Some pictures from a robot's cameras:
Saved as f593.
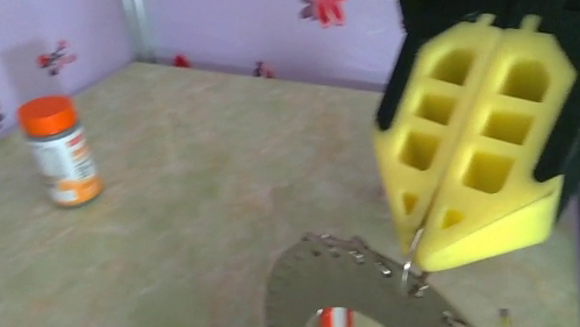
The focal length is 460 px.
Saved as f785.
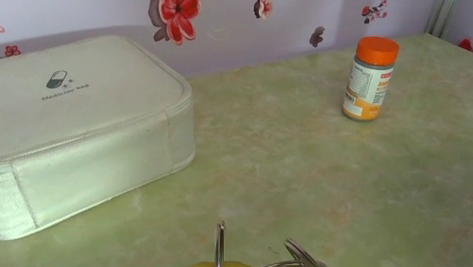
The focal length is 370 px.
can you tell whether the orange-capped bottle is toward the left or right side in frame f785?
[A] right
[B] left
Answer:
A
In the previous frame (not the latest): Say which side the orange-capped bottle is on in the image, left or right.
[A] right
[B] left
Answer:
B
